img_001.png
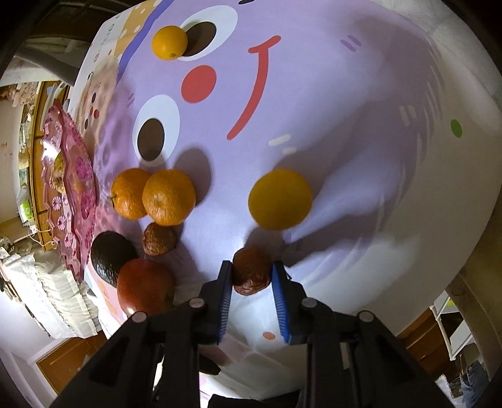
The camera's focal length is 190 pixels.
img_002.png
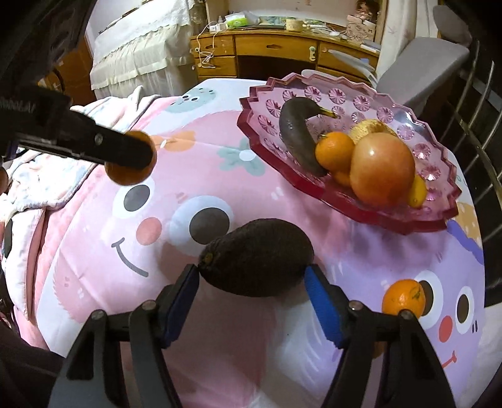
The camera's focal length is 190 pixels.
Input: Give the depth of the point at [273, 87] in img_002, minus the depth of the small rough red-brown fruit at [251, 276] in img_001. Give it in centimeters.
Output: 10.2 centimeters
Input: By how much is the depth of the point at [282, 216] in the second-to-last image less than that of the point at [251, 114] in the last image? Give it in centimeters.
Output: 7.8 centimeters
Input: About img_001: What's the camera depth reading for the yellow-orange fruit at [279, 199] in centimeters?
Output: about 9.4 centimeters
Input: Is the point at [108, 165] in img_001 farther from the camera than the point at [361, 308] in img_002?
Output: yes
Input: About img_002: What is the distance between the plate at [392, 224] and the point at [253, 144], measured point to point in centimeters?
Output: about 11.6 centimeters
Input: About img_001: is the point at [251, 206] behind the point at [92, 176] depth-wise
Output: no
